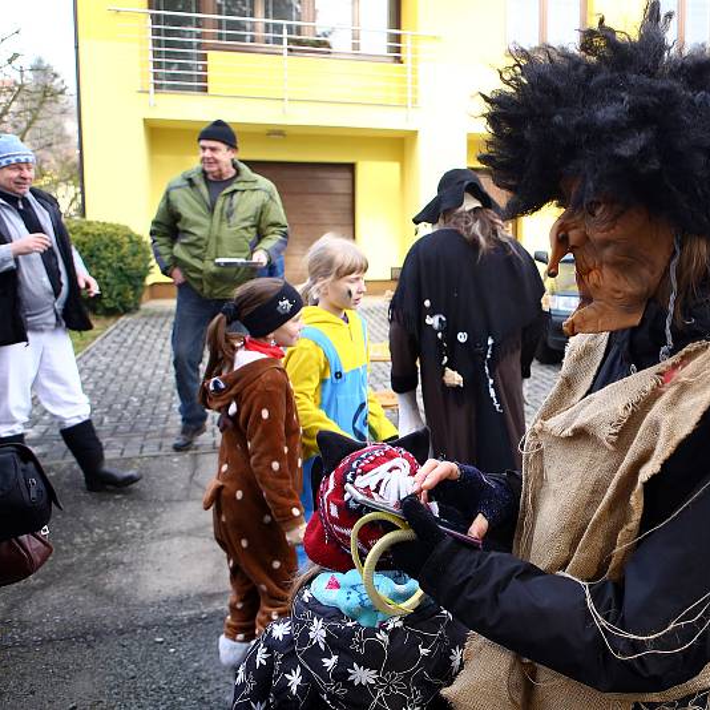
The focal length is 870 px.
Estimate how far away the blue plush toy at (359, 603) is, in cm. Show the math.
Edge pixels: (309, 584), (417, 591)
Physical span ≈ 22.7 cm
Span in the image = √((417 - 309)² + (591 - 584)²) = 108 px
Distance from the camera = focal length × physical span / span in the image = 870 × 22.7 / 108 = 182.9 cm
